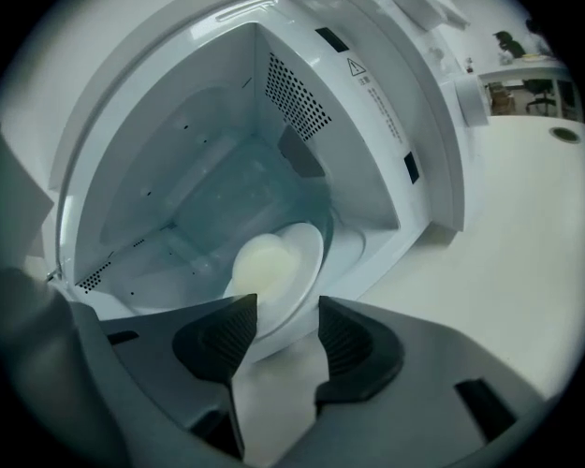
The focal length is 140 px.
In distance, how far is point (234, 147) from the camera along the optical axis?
23.1cm

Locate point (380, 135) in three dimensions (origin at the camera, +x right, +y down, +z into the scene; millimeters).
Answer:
(54, -60, 67)

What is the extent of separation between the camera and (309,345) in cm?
12.5

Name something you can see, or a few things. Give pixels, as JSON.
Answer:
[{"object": "white plate", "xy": [304, 258]}]

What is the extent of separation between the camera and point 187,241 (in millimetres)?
290

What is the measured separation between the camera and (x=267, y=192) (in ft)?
0.993

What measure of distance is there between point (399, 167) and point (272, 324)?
0.534 feet

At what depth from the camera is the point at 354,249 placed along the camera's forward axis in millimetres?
120

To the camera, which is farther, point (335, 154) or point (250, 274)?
point (250, 274)

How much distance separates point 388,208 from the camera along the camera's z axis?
9.3 centimetres

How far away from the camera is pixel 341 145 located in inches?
3.44

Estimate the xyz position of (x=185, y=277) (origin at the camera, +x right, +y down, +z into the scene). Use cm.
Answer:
(-22.0, 9.2, 24.5)

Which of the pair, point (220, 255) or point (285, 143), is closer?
point (285, 143)

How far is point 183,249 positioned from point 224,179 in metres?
0.186

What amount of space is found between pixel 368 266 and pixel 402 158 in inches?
3.31

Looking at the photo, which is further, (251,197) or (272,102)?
(251,197)

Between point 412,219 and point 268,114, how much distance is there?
189mm

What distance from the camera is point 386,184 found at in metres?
0.081
